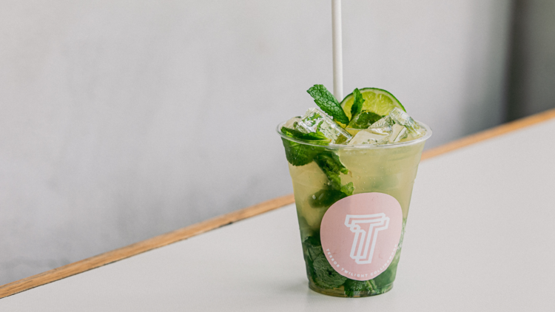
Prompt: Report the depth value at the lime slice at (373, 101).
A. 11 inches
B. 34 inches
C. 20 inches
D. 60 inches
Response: C

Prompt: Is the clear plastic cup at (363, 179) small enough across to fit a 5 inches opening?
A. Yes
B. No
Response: A

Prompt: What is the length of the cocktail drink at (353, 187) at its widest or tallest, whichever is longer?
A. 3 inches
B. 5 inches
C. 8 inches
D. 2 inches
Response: B

